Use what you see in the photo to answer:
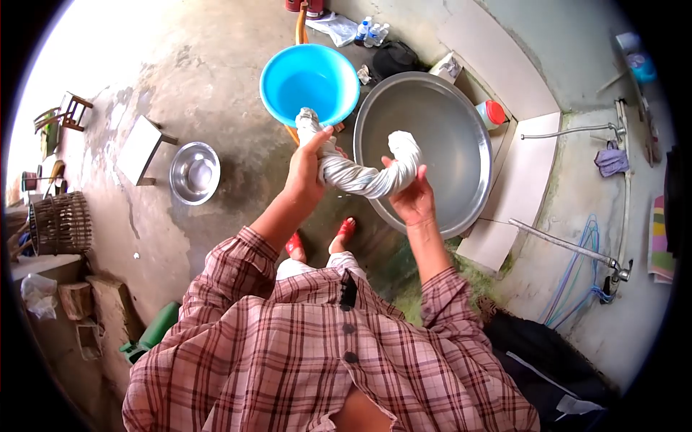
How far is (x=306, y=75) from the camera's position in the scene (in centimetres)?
77.1

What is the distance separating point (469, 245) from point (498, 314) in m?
0.479

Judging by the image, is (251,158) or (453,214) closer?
(453,214)

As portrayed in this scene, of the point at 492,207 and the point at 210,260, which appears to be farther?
the point at 492,207

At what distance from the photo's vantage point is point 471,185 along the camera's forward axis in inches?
34.67

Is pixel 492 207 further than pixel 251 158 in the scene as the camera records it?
No

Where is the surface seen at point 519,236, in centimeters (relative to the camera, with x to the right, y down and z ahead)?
(78.5, 14.9, 75.8)

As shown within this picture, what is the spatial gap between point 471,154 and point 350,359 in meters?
0.979

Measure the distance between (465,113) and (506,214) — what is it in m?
0.532

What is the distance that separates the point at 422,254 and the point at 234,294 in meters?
0.326

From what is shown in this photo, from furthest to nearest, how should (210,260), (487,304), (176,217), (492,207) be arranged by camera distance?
(176,217) > (492,207) > (487,304) > (210,260)

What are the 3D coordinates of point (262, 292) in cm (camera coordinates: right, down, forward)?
(-13.3, 14.5, 32.1)

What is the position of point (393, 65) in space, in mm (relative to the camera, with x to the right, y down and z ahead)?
(298, -828, 1131)

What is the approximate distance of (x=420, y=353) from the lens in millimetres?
187

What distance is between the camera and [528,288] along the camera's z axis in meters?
0.594

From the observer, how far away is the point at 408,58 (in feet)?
3.675

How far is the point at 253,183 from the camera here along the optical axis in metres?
1.227

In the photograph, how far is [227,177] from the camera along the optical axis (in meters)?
1.163

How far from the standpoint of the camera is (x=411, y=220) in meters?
0.409

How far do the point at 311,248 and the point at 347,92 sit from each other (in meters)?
0.877

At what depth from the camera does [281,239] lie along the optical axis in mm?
318

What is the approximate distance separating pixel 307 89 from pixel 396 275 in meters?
1.169

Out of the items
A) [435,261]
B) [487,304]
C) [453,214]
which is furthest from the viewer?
[453,214]
